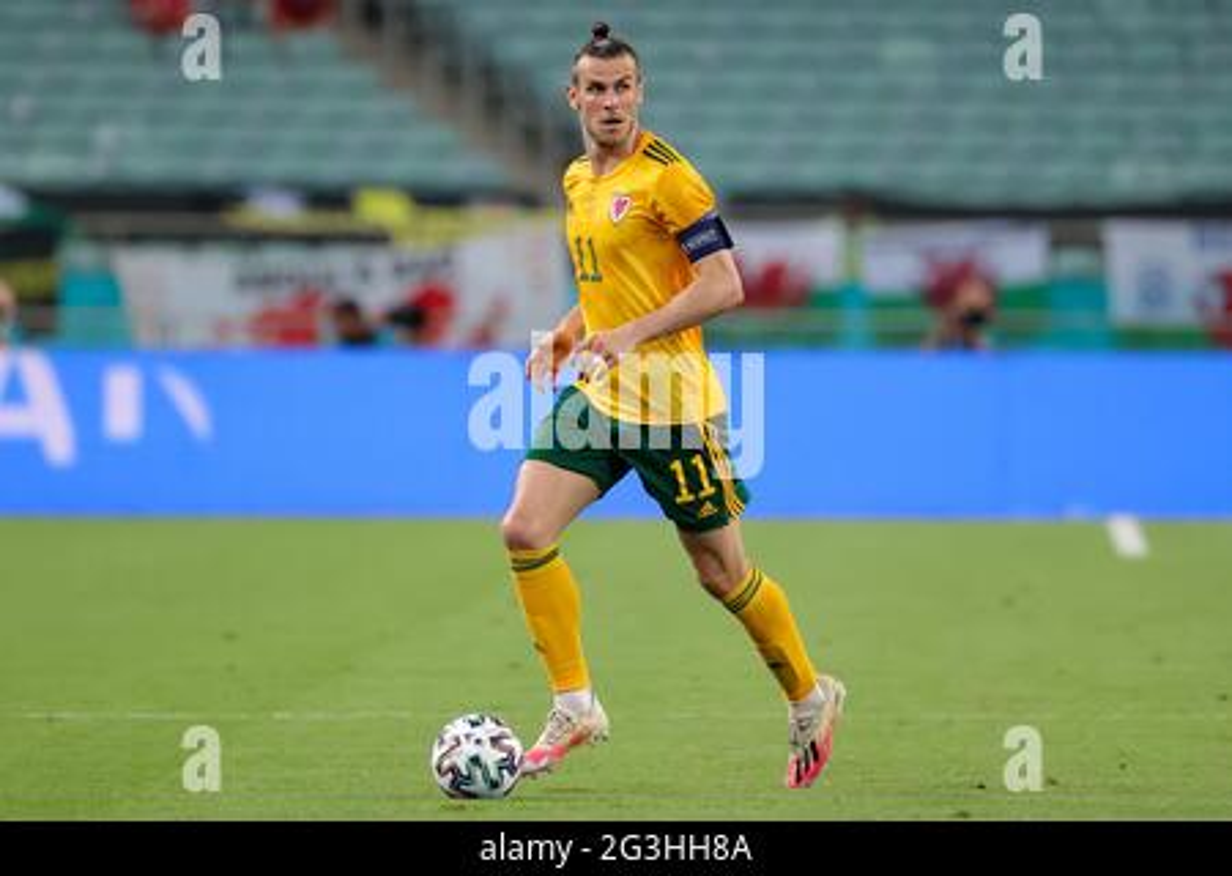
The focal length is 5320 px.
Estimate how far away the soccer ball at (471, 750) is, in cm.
1568.0
